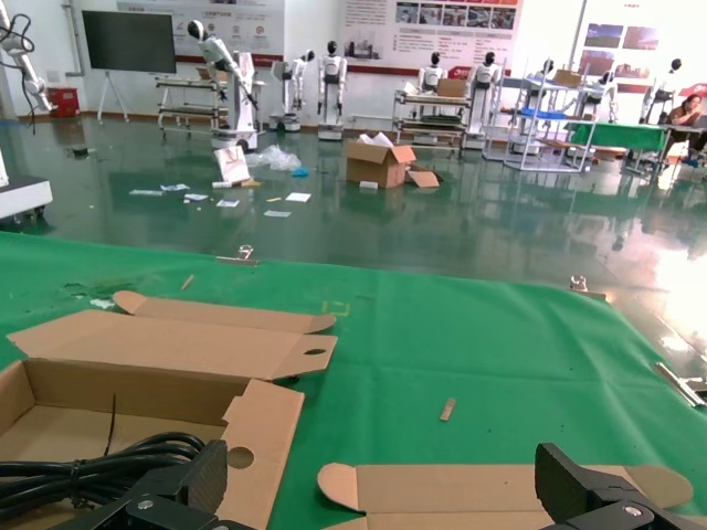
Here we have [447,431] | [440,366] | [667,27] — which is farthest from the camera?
[667,27]

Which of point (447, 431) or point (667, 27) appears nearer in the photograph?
point (447, 431)

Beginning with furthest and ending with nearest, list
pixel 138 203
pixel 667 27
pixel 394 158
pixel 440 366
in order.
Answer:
pixel 667 27 → pixel 394 158 → pixel 138 203 → pixel 440 366

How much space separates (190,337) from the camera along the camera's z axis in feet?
1.646

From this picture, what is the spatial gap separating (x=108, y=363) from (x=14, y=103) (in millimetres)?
6693

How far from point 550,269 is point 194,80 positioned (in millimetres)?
4933

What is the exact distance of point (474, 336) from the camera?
58.1 centimetres

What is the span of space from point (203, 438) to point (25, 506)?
0.429 ft

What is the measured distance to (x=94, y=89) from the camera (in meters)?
5.886

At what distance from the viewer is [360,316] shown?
615 mm

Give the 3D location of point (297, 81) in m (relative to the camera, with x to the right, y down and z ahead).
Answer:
(-0.764, -2.454, 5.663)

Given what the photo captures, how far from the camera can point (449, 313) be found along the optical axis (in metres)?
0.634

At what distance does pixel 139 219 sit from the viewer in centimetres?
304.7

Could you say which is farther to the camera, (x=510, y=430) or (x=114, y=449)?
(x=510, y=430)

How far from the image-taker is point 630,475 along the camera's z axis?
379 millimetres

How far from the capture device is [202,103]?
562.9cm

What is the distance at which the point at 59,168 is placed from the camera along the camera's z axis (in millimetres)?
3969

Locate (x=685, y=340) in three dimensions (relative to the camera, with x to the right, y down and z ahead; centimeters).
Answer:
(154.1, 34.1, 200.1)

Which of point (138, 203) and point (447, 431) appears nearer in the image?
point (447, 431)

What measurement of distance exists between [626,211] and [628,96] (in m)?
2.200

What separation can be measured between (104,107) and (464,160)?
4964 mm

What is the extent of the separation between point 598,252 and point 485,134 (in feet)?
9.603

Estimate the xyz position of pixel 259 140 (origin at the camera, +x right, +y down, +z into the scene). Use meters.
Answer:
(-1.235, -1.622, 5.513)
